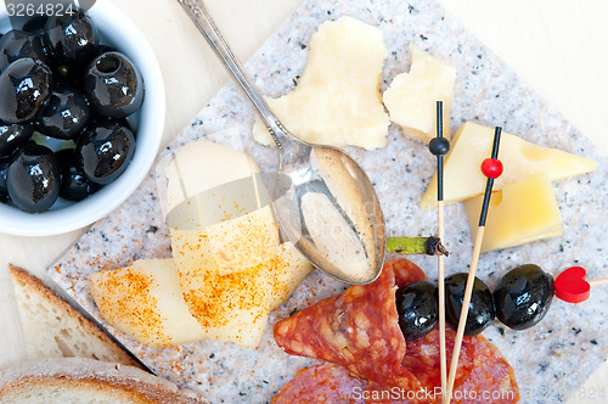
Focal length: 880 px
Operator: How much distance lies between the red bead topper at <573, 285> and the pale yellow cheese wedge at <511, 158>, point to point?
Robot: roughly 4.8 cm
Operator: Judging by the image, how wide do you think the red bead topper at <573, 285> is?
Robot: I'd put it at 1.2 cm.
Operator: Next: overall length of the pale yellow cheese wedge at <511, 158>.
Robot: Roughly 5.7 cm at its longest.
Operator: how wide would u say the black olive at <33, 178> is
Robot: Looks like 1.6 cm.
Operator: Before I do anything, I need to know how wide the cured meat slice at <355, 330> is.
Robot: It measures about 4.2 cm.
